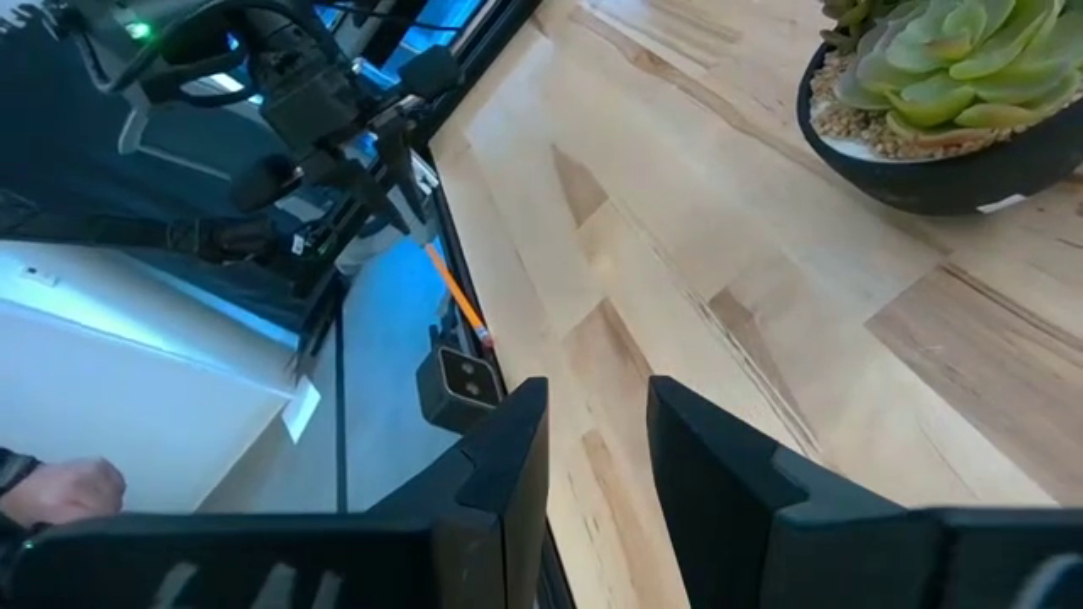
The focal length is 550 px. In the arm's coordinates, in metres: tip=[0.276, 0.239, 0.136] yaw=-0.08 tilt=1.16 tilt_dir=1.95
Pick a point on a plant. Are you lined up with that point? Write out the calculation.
Plant: at (965, 65)
Where the gripper would land if it went straight down: (875, 525)
Error right in the picture ≈ 0.085 m
Error up in the picture ≈ 0.101 m
Picture right, in the arm's axes = (cos(yaw), sin(yaw)) = (cos(-0.08), sin(-0.08)) = (0.997, -0.080)
Picture up, in the arm's axes = (-sin(yaw), cos(yaw)) = (0.080, 0.997)
Move = error right * picture right + error up * picture up = 0.085 * (0.997, -0.080) + 0.101 * (0.080, 0.997) = (0.093, 0.094) m
New position = tip + move = (0.276, 0.239) + (0.093, 0.094) = (0.369, 0.333) m
Length of the move = sqrt(0.093^2 + 0.094^2) = 0.132 m
Lined up (within 0.02 m)? 0.132 >= 0.02, so no
